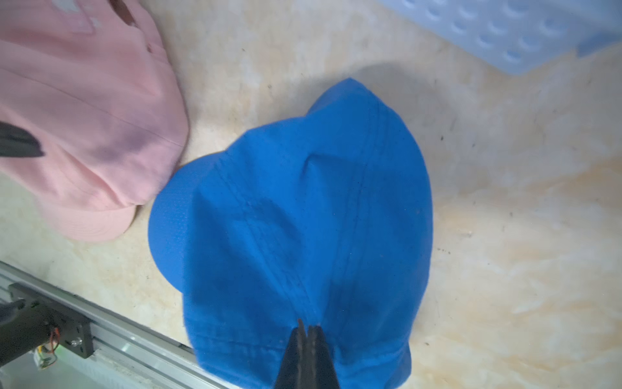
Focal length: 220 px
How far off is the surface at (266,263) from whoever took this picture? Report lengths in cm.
10.7 cm
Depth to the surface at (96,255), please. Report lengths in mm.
296 mm
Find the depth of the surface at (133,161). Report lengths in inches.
7.0 in
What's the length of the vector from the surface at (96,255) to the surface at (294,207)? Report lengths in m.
0.344 m
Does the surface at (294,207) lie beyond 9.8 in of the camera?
No
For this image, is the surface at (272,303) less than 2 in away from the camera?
No
